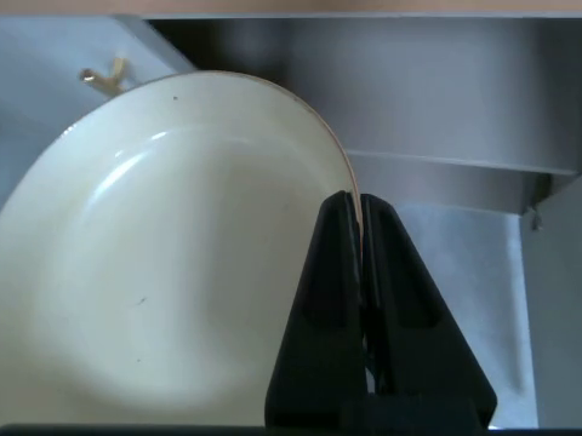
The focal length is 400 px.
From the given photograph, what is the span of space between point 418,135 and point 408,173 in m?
0.272

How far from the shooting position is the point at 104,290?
0.164 meters

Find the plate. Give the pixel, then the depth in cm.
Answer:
[159,253], 16.9 cm

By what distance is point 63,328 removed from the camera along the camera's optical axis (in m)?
0.156

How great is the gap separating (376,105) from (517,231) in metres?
0.481

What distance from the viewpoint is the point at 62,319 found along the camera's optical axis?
15.7 centimetres

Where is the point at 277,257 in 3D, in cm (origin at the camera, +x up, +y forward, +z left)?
(-1.5, 15.3, 0.5)

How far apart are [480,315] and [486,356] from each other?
0.083 m

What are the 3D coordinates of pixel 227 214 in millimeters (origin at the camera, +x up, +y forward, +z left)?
(1, 165, 26)

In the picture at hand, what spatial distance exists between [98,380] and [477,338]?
32.00 inches

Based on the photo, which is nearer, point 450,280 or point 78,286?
point 78,286

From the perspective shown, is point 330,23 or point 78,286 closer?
point 78,286

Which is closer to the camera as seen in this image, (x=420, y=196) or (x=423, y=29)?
(x=423, y=29)

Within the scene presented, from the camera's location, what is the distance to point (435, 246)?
849mm

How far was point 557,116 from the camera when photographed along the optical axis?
45.1 cm

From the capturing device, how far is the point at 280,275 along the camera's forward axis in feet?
0.497

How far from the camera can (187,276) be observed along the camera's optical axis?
0.165 metres

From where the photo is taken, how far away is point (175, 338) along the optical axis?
158 millimetres
